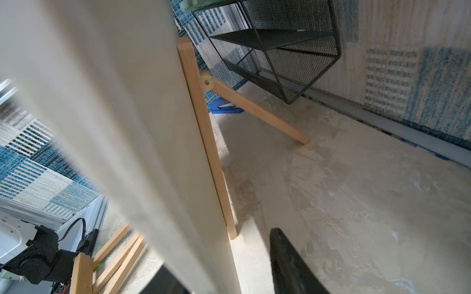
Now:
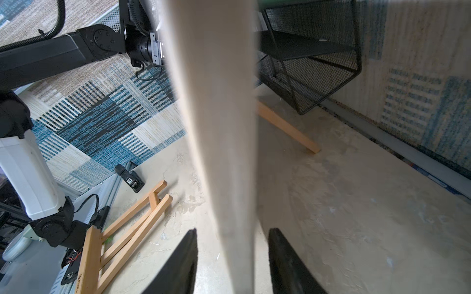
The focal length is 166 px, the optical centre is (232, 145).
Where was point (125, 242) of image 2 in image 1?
[118, 265]
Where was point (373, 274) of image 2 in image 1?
[381, 250]
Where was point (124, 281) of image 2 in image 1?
out of view
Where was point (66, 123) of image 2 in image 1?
[41, 146]
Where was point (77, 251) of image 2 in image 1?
[65, 283]
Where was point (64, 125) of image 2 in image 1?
[39, 148]
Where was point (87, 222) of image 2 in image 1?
[74, 250]
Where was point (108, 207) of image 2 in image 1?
[97, 230]
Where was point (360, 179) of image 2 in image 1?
[353, 159]
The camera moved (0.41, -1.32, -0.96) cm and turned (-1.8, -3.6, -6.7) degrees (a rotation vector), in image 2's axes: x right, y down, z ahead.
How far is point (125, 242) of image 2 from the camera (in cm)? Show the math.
Same point in image 1: (118, 265)
Lens distortion: small, but non-square pixels can throw off triangulation
Depth by eye ≈ 41.4 cm
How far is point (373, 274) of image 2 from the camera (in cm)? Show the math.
Same point in image 1: (381, 250)
Lens distortion: small, but non-square pixels can throw off triangulation
Depth by eye ≈ 19.0 cm
